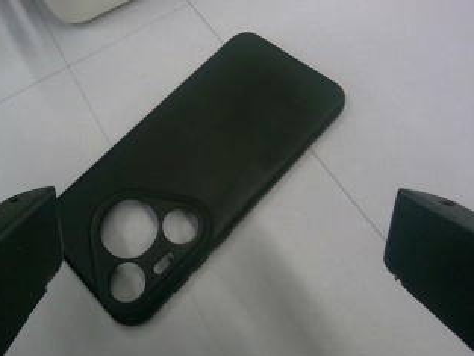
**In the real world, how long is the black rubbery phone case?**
approx. 161 millimetres

